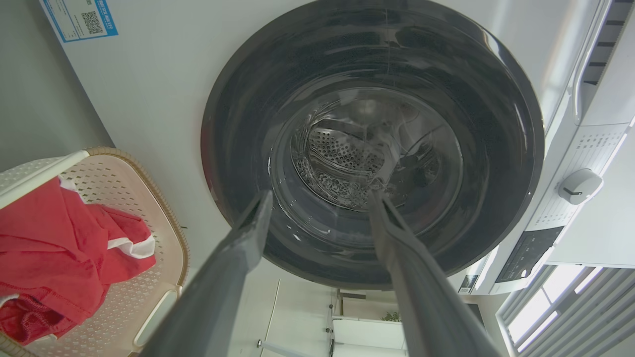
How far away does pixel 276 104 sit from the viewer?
33.8 cm

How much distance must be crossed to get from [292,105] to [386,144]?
0.161m

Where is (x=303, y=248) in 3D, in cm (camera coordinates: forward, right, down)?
(48.9, -2.7, 11.8)

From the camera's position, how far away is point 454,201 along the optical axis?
1.234 feet

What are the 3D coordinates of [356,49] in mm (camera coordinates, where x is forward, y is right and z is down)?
(275, 45, -160)

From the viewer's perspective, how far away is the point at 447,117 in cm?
30.9

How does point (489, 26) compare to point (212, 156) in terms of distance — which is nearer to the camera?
point (489, 26)

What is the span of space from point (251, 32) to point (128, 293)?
474 mm

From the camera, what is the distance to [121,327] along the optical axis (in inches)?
15.10

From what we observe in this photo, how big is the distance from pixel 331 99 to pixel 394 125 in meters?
0.103

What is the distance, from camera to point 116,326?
38.3 centimetres

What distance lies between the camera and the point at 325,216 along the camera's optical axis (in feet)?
1.629

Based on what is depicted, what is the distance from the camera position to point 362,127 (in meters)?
0.381

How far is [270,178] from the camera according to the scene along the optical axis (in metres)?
0.425

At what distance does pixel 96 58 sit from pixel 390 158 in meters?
0.483

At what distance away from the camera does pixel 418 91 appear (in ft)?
0.975

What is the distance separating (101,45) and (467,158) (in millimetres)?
548

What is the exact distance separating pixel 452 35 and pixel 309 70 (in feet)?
0.529

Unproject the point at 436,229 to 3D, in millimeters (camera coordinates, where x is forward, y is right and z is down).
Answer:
(412, 202, 67)

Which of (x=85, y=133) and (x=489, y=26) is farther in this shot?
(x=85, y=133)
